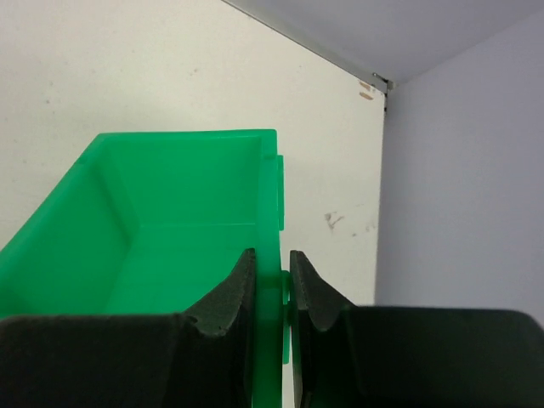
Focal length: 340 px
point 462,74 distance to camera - 21 in
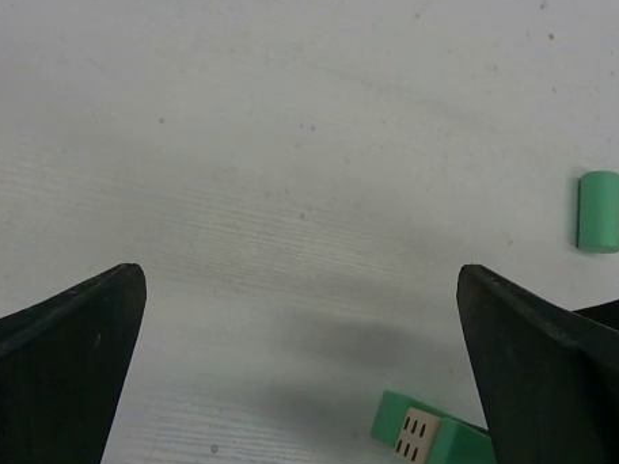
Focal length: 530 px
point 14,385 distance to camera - 4 in
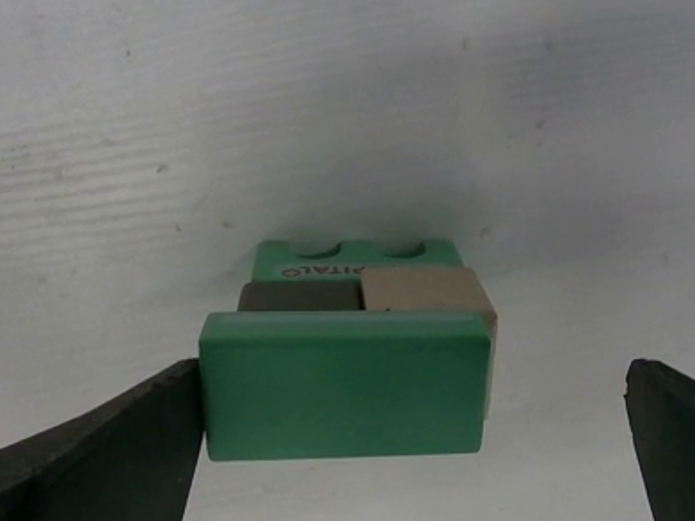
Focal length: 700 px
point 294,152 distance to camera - 8 in
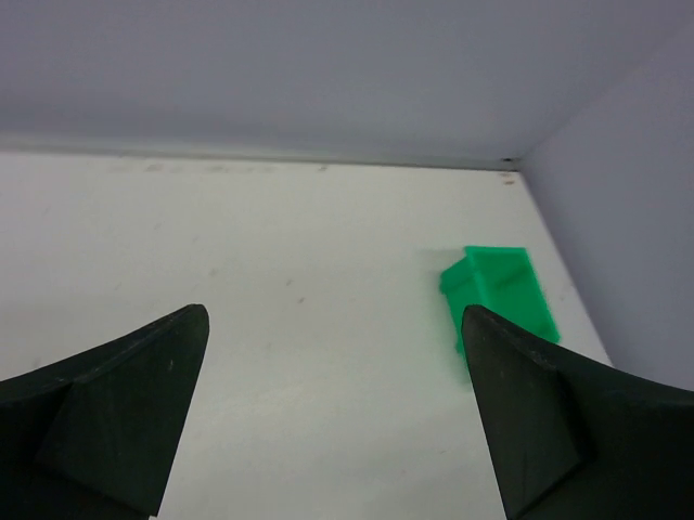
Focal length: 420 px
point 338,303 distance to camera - 22 in
